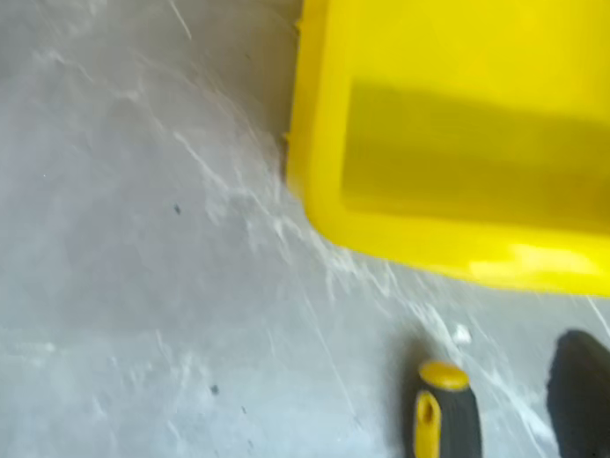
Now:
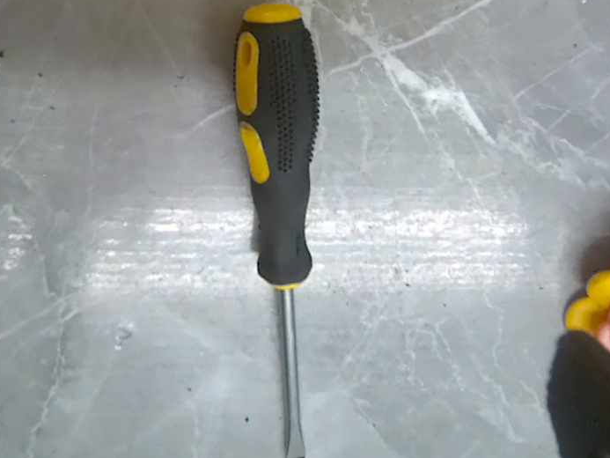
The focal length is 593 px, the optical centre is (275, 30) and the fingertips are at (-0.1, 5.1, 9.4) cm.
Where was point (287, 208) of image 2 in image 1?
out of view
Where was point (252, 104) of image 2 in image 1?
out of view
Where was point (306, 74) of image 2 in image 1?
[476, 438]
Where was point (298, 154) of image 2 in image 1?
out of view
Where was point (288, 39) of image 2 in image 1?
[463, 405]
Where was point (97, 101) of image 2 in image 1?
[287, 438]
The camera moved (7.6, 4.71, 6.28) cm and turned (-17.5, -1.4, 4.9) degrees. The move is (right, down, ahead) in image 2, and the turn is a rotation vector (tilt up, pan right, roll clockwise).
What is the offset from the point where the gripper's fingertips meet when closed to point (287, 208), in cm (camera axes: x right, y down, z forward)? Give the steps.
Match in image 1: out of view, so can't triangulate
Estimated depth ≈ 18.3 cm
Right of the camera ≈ 0.4 cm
Down from the camera ≈ 5.1 cm
Offset = (right, down, depth) − fingertips = (0.4, 5.1, 18.3) − (-0.1, 5.1, 9.4) = (0.5, 0.0, 8.9) cm
If I closed now, would that point be between the fingertips? no
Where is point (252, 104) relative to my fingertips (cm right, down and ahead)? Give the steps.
Match in image 1: out of view, so can't triangulate
Estimated depth ≈ 17.6 cm
Right of the camera ≈ -0.7 cm
Down from the camera ≈ 2.0 cm
Offset = (right, down, depth) − fingertips = (-0.7, 2.0, 17.6) − (-0.1, 5.1, 9.4) = (-0.6, -3.1, 8.2) cm
If I closed now, would that point be between the fingertips? no
